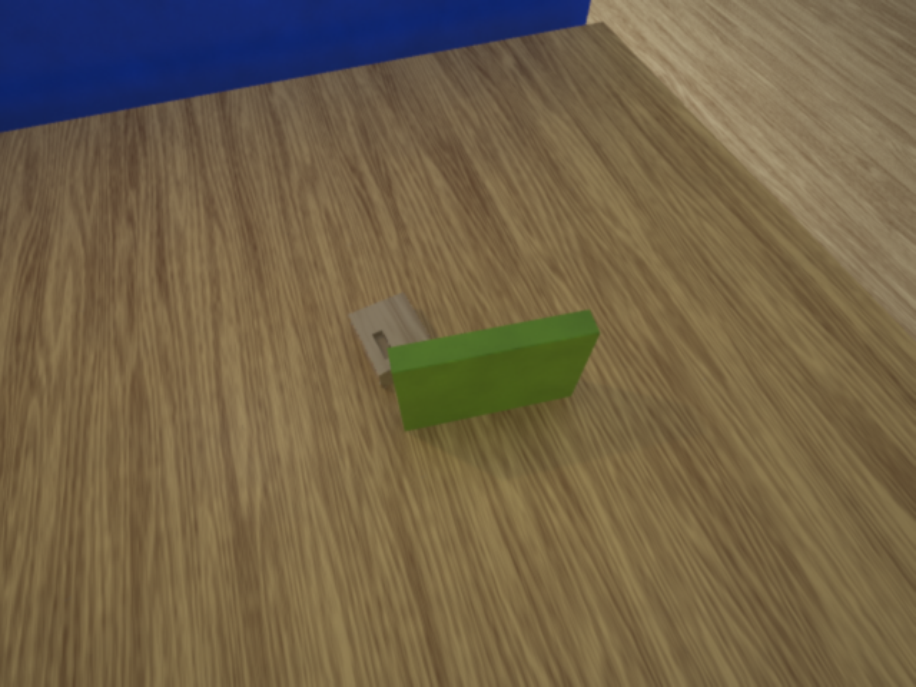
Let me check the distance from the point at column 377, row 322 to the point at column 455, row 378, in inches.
4.7
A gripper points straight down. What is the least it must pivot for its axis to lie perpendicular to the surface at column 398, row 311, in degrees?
0
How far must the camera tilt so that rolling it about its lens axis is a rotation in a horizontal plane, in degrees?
32
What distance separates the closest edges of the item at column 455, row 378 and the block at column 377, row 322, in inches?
1.0
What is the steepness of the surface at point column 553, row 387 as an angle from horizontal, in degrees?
90
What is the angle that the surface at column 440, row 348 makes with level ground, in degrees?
0
